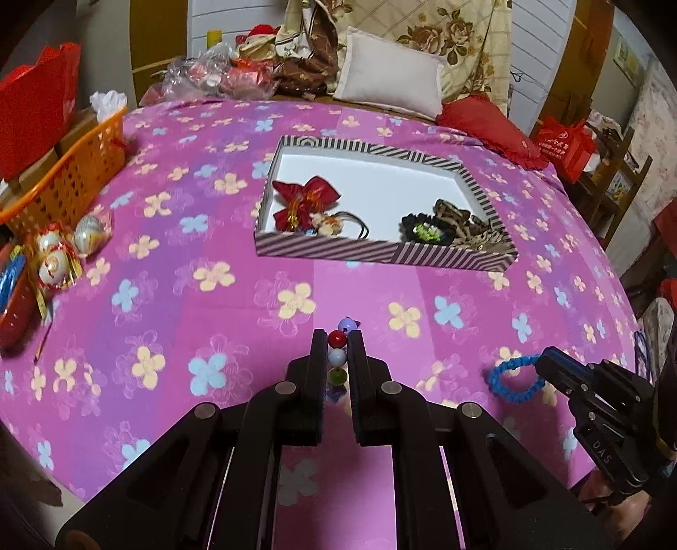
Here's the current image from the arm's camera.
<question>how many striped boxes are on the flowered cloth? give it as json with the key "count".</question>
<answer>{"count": 1}</answer>
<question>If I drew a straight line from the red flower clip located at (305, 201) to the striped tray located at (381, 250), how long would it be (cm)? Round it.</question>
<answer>10 cm</answer>
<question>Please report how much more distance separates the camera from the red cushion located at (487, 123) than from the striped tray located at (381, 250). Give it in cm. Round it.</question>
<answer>39 cm</answer>
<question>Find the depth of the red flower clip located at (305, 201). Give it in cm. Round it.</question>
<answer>29 cm</answer>
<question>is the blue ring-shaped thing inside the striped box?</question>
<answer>no, it's lying outside the box on the flowered cloth.</answer>
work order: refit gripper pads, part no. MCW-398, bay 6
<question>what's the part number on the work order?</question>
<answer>it's MCW-398</answer>
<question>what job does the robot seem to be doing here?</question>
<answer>it seems to be picking up hair accessories and sorting them into a box.</answer>
